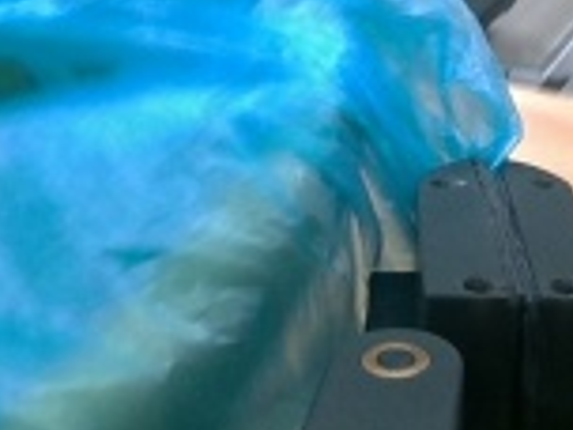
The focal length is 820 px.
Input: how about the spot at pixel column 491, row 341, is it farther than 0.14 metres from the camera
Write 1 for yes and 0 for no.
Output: 0
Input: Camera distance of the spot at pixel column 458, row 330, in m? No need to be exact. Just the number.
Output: 0.08
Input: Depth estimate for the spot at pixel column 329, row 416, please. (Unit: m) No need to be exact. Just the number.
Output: 0.06
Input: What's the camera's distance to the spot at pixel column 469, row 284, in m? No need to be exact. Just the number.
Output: 0.08
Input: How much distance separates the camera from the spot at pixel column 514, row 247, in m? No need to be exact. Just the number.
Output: 0.09
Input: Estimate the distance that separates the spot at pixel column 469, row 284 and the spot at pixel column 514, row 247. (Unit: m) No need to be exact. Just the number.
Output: 0.01
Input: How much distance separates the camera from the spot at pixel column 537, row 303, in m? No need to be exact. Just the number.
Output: 0.08
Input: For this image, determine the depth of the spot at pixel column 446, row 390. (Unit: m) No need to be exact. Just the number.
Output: 0.07
